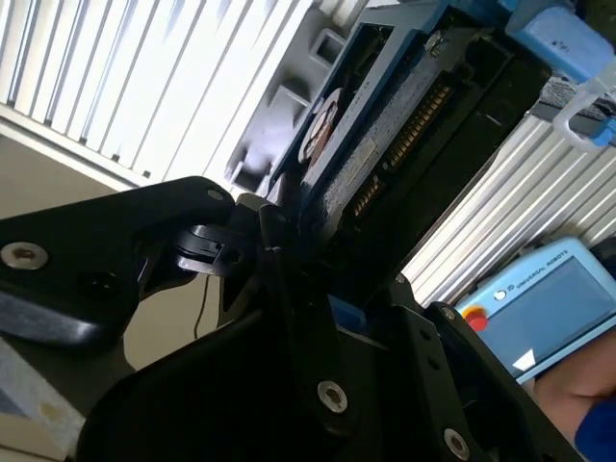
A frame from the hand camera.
Question: Of the disk near (x=385, y=125) and the handheld control panel near (x=538, y=307), which lies nearer to the camera? Format: JSON
Answer: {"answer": "disk"}

Question: which of the surface at (x=35, y=57) and the surface at (x=372, y=284) does the camera see from farther away
Format: JSON
Answer: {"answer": "surface at (x=35, y=57)"}

Question: What's the depth of the surface at (x=424, y=180) in this frame, in cm? Format: JSON
Answer: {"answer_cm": 9.4}

Question: which is deeper the surface at (x=402, y=168) or the surface at (x=302, y=90)
Format: JSON
Answer: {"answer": "surface at (x=302, y=90)"}

Question: The surface at (x=536, y=445) — depth, in cm? Format: JSON
Answer: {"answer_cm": 7.9}

Question: How far away does the surface at (x=510, y=61) sit from the point where this was shot, in cm? Format: JSON
Answer: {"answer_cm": 8.2}

